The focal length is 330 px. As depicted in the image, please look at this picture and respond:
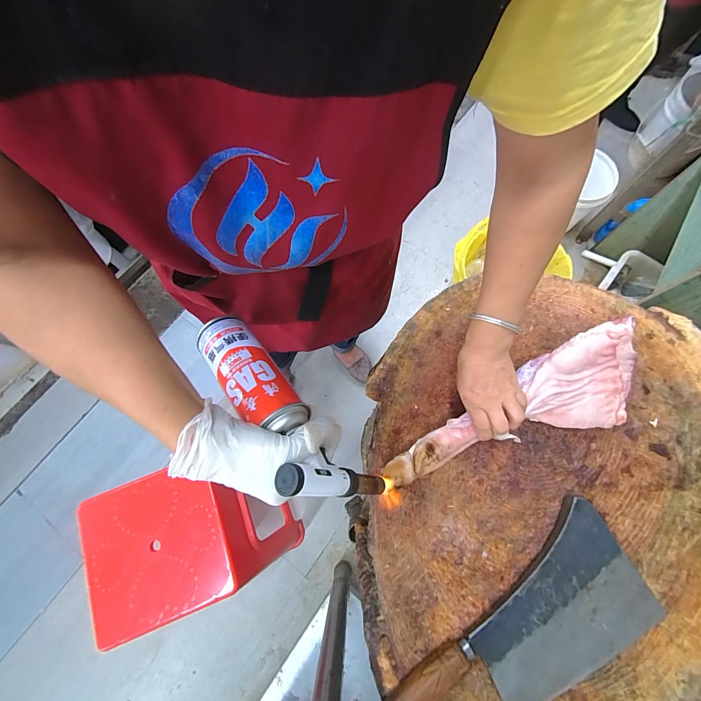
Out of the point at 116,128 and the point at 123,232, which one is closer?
the point at 116,128

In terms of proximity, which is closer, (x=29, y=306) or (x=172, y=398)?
(x=29, y=306)

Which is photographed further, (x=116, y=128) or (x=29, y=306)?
(x=29, y=306)

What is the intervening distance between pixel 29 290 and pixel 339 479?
29.5 centimetres

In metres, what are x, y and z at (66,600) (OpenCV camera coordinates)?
(-1.105, 0.973, 1.272)

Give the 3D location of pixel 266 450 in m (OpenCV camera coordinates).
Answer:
(-0.074, 0.089, 0.289)

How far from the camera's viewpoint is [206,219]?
230 mm

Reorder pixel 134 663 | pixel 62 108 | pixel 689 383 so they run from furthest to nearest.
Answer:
1. pixel 134 663
2. pixel 689 383
3. pixel 62 108

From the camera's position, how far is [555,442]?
533mm

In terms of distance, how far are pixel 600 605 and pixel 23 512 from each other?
2031 millimetres

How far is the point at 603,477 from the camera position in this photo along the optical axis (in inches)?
20.38

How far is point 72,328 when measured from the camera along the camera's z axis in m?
0.234

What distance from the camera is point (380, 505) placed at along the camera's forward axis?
473mm

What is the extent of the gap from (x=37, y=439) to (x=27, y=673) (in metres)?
0.868

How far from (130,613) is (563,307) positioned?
3.395 ft

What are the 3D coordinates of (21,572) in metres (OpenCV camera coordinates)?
(-1.330, 0.897, 1.318)

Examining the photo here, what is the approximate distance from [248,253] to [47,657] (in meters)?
1.842

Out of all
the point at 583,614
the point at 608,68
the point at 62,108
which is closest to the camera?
the point at 62,108

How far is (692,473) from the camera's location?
50.5 centimetres

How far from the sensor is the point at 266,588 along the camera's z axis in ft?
3.830

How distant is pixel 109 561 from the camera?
2.354 ft

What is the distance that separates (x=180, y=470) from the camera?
273 millimetres

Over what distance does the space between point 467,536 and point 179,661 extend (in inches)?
51.21
